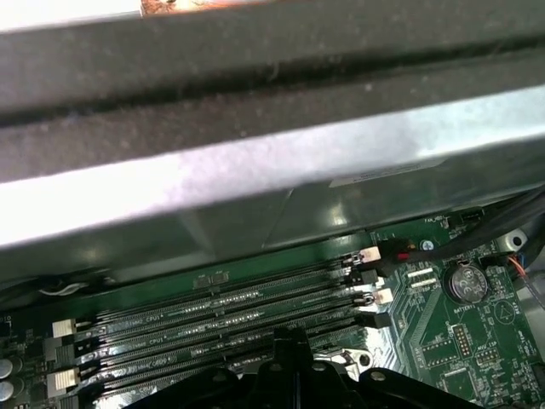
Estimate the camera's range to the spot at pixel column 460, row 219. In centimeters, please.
19.3 cm
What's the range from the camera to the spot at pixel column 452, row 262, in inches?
7.2 in
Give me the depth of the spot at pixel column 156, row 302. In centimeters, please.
16.5 cm
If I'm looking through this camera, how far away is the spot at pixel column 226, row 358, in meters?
0.161 m
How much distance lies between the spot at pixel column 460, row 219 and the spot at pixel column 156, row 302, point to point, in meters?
0.172 m
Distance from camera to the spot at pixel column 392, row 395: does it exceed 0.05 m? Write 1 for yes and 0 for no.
1
